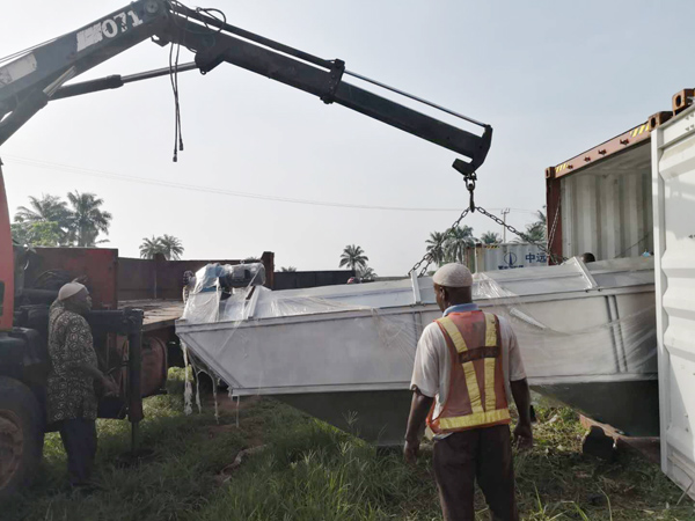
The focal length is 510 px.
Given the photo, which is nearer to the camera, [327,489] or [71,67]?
[327,489]

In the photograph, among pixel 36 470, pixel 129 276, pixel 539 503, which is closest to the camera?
pixel 539 503

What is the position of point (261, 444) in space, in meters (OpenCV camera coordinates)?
(-0.88, 1.87, 5.14)

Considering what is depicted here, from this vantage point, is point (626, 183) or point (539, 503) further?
point (626, 183)

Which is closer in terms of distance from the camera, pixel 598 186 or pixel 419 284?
pixel 419 284

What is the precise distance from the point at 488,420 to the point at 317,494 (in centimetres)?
150

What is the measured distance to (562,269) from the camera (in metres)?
4.21

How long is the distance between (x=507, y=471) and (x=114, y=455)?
12.4 feet

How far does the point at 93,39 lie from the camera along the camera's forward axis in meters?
4.48

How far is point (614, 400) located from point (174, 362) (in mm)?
5164

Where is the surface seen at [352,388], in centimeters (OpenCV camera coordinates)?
(4, 101, 398)

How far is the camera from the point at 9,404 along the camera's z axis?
11.7ft

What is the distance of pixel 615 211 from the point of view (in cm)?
572

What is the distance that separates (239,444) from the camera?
5.06 meters

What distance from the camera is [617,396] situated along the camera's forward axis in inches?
153

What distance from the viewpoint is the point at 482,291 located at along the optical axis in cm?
410

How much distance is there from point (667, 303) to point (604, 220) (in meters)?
2.56

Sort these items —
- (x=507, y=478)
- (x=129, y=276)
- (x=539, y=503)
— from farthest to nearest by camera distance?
(x=129, y=276) > (x=539, y=503) > (x=507, y=478)

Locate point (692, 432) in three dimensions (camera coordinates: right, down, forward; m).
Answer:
(2.16, 1.08, 3.18)

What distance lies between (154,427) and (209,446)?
0.98 m

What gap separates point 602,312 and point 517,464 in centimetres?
135

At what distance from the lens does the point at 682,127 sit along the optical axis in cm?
326

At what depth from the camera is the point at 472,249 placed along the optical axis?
13953mm
